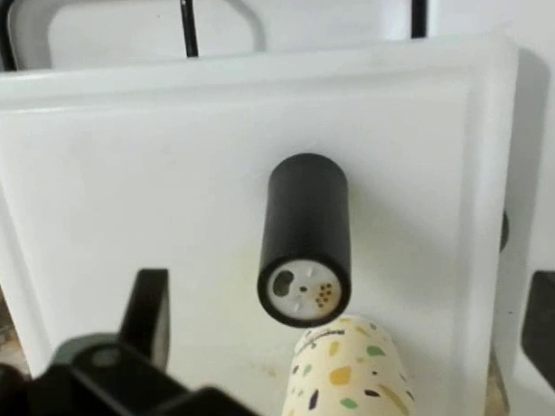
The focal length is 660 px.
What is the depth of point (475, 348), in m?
0.382
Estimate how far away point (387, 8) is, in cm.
34.7
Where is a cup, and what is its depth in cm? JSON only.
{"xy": [346, 386], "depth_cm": 31.8}
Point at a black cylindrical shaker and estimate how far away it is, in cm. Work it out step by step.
Location: (306, 214)
Endpoints: (262, 240), (350, 240)
Apparent size = 350 - 262 = 88 px
Physical size ≈ 3.6 cm
Distance = focal length × physical size / apparent size = 660 × 3.6 / 88 = 27.0 cm
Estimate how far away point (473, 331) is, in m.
0.376
